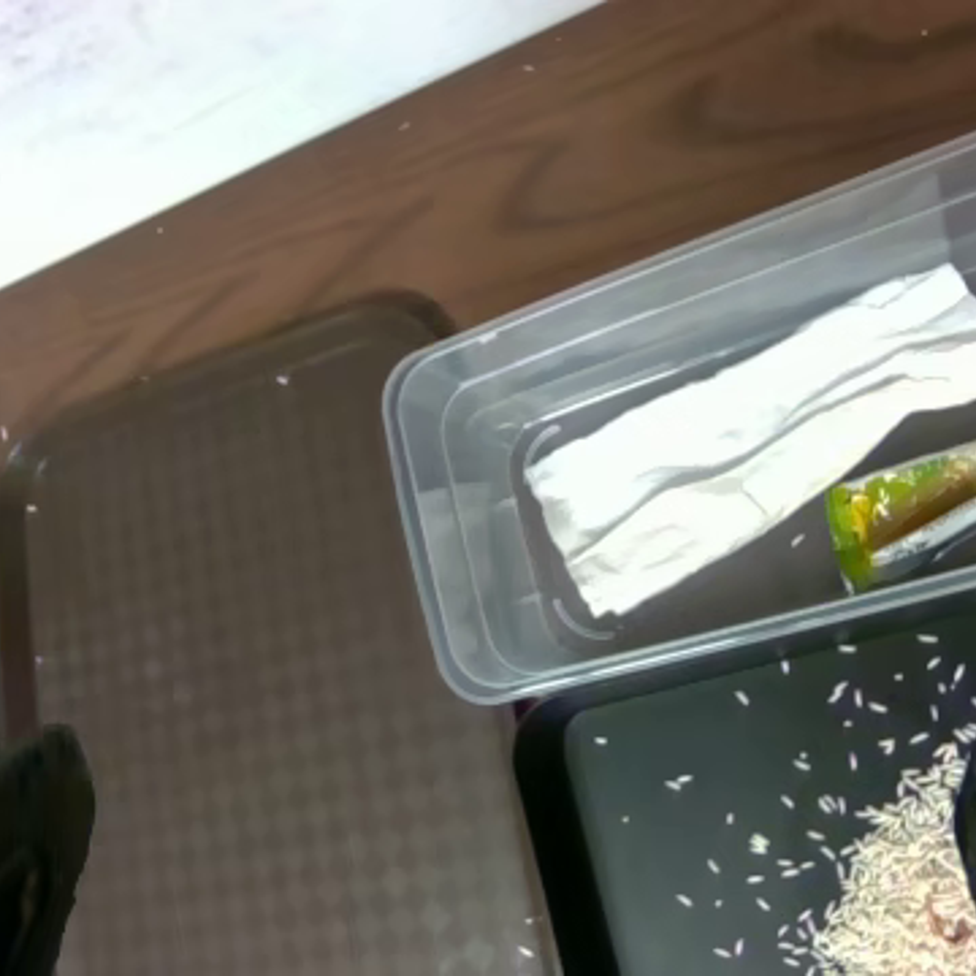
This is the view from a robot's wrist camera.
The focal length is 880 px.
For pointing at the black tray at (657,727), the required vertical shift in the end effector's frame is down.
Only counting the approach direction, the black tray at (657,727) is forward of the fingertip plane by 22.8 centimeters.
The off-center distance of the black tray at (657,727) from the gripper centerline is 6.0 centimeters to the right.
